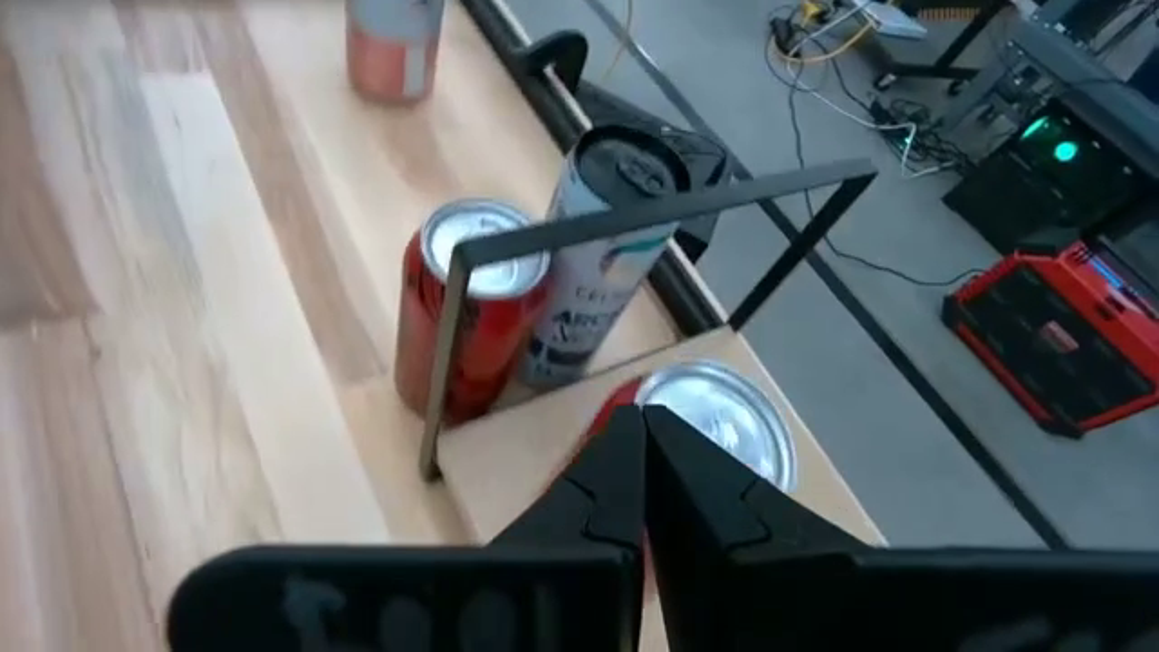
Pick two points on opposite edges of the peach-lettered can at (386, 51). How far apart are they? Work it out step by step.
True size ≈ 6.2 cm
Endpoints: (348, 51), (437, 51)
Apparent size = 437 − 348 = 89 px
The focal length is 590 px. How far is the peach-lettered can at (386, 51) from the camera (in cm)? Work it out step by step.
Distance from the camera = focal length × true size / apparent size = 590 × 6.2 / 89 = 41.1 cm
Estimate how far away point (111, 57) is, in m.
0.39
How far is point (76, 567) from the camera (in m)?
0.24
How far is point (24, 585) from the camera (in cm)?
23.6
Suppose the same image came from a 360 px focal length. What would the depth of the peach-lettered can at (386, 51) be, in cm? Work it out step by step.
Distance from the camera = focal length × true size / apparent size = 360 × 6.2 / 89 = 25.1 cm
